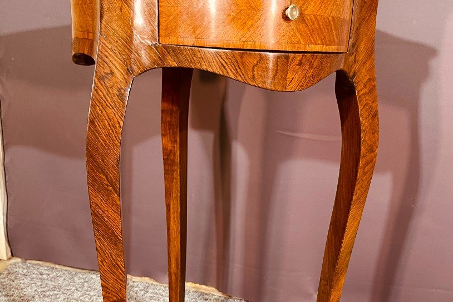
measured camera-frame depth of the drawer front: 0.867 m
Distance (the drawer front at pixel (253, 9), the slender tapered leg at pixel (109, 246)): 0.355 m
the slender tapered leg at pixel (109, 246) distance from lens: 0.963 m
